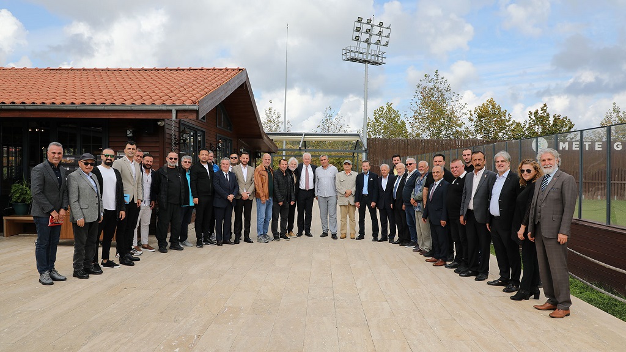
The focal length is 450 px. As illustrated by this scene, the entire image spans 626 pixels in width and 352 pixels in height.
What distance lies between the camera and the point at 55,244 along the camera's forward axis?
17.8 feet

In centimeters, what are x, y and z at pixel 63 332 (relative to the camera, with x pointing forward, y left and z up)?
(373, 205, -129)

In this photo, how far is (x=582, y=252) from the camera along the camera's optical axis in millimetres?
6539

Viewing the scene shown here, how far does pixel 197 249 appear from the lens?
7.79 meters

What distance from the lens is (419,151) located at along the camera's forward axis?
26922 millimetres

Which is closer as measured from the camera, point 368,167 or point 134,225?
point 134,225

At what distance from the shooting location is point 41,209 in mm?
5203

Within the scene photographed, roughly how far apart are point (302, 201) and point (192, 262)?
3314 millimetres

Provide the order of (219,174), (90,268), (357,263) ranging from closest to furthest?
(90,268) < (357,263) < (219,174)

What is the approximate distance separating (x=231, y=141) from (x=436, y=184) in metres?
10.0

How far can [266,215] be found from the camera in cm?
889

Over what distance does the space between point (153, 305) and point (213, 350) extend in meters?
1.40

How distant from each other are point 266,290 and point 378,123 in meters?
29.4

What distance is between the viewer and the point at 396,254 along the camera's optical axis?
7.54 meters

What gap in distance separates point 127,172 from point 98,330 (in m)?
3.29

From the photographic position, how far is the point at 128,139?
9.26 m

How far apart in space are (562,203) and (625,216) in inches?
87.7

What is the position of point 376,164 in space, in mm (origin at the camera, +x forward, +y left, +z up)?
(26172, -3655, 653)

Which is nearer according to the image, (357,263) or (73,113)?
(357,263)

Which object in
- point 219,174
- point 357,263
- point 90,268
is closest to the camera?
point 90,268

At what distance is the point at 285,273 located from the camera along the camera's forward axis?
236 inches

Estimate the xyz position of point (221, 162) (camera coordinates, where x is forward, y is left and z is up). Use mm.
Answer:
(8172, 1649, 248)

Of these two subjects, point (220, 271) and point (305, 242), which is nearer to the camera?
point (220, 271)
